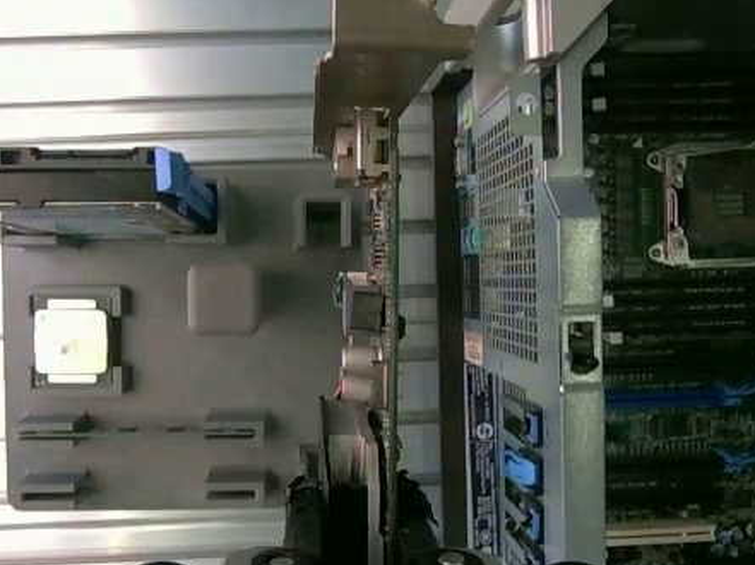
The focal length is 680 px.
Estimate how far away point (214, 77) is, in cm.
41.6
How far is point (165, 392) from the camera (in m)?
0.416
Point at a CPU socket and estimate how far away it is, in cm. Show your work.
Location: (728, 211)
Edges: (726, 143), (728, 266)
Span in the image = sqrt((728 - 726)^2 + (266 - 143)^2) = 123 px
Actual span ≈ 7.5 cm
Depth = focal length * actual span / span in the image = 680 * 7.5 / 123 = 41.5 cm
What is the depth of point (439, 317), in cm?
41.0
